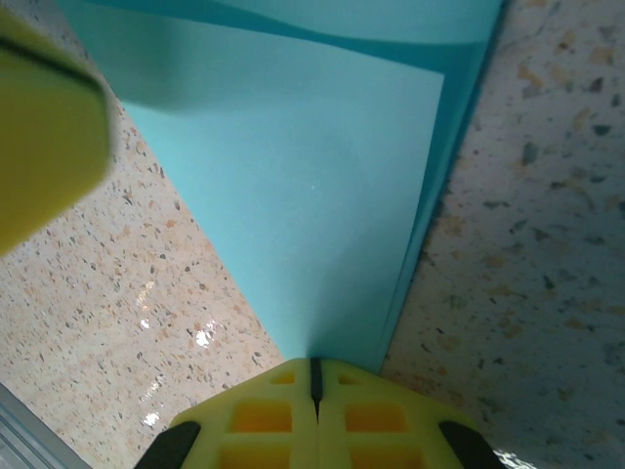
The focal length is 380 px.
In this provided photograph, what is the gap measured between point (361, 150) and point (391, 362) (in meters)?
0.045

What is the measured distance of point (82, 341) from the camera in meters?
0.160

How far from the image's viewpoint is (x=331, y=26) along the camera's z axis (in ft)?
0.210

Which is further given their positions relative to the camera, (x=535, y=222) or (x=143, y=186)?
(x=143, y=186)

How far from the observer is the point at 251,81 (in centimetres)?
7.6

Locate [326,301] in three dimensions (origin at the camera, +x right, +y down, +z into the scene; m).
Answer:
(0.003, 0.014, 0.085)

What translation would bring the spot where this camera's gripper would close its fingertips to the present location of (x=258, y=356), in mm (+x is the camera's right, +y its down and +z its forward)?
(-17, -2, 11)

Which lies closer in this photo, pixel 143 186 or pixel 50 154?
pixel 50 154

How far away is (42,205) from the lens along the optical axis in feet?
0.177

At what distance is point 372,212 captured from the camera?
0.072m

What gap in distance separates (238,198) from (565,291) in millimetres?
66

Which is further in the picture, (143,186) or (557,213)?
(143,186)

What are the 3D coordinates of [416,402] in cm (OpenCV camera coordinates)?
(1.8, 2.9, 6.9)

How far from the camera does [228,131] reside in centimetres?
8.3

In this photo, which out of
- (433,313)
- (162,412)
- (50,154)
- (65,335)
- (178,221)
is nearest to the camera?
(50,154)

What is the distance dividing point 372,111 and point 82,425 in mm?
217

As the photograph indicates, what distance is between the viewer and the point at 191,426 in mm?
61

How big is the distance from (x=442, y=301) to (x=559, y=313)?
0.019 meters

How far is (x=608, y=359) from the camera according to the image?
2.37 inches

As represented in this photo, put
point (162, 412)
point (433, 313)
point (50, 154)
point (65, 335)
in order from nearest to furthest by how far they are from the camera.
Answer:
point (50, 154) < point (433, 313) < point (162, 412) < point (65, 335)

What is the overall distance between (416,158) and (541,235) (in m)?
0.023

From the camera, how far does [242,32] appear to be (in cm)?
7.3

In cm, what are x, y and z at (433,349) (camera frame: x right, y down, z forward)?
(2.4, 2.2, 7.6)

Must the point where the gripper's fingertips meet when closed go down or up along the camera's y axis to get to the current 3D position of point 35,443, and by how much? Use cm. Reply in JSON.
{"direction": "down", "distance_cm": 10.2}

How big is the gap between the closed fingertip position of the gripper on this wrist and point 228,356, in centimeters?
3.2

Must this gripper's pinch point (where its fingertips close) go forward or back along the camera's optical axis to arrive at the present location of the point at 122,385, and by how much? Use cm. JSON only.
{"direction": "forward", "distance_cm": 6.1}

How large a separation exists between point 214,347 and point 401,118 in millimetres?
84
